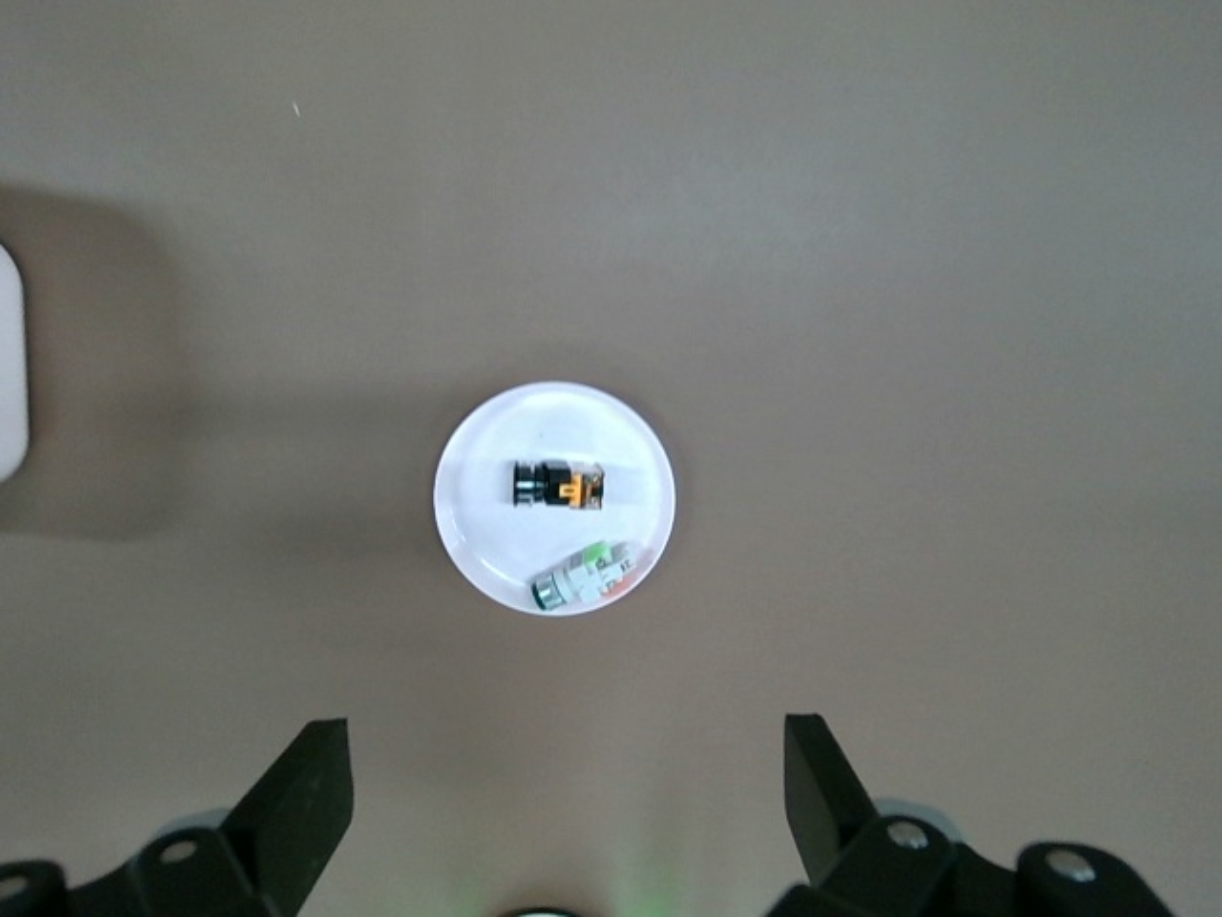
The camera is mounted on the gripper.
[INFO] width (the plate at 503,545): 18.6 cm
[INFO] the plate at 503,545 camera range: 58.9 cm
